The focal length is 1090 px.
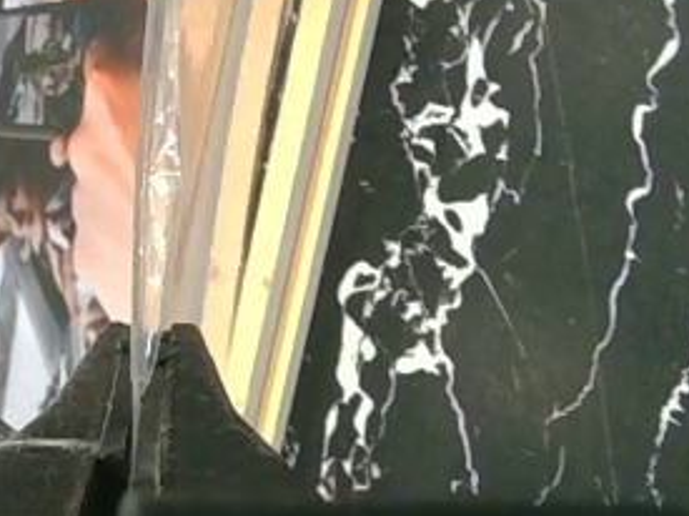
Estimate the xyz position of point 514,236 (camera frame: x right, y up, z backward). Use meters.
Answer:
(0.052, 0.007, -0.354)

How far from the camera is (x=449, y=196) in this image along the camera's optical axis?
37.2 centimetres

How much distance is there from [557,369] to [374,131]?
110mm

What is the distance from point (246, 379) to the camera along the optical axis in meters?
0.41

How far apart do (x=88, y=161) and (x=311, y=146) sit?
0.17 metres

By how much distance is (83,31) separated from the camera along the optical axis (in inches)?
20.68

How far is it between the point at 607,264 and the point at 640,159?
3.2 centimetres

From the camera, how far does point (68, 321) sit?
1.735 ft

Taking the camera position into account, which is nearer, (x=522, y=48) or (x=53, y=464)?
(x=53, y=464)

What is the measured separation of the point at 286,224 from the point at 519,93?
0.326 ft

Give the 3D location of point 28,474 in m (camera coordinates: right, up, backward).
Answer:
(-0.026, -0.018, -0.087)

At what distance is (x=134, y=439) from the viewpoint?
0.10m

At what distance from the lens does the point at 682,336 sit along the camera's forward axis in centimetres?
31.5

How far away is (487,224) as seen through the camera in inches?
14.21

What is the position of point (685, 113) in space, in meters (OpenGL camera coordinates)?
(0.093, 0.040, -0.315)

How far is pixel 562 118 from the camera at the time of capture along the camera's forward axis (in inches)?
13.44

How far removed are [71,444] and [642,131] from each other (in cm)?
25.9

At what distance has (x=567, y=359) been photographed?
1.116 ft

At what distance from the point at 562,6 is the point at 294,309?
147 mm
